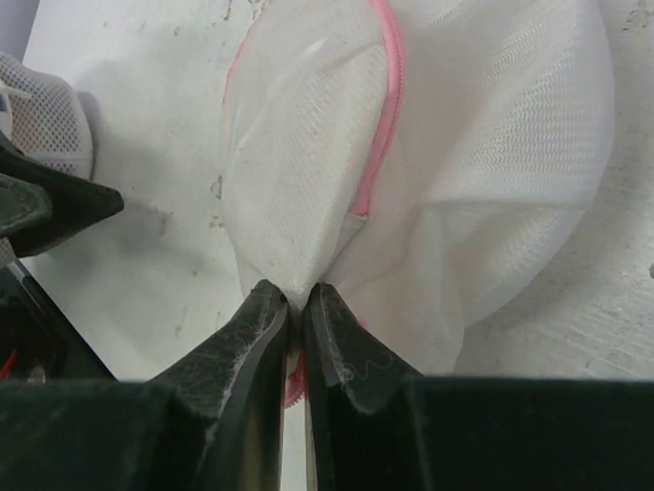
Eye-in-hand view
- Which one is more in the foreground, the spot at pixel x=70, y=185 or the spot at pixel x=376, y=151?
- the spot at pixel x=376, y=151
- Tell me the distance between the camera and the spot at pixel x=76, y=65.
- around 489 mm
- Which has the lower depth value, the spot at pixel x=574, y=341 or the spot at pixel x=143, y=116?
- the spot at pixel x=574, y=341
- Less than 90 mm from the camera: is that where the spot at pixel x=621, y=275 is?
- no
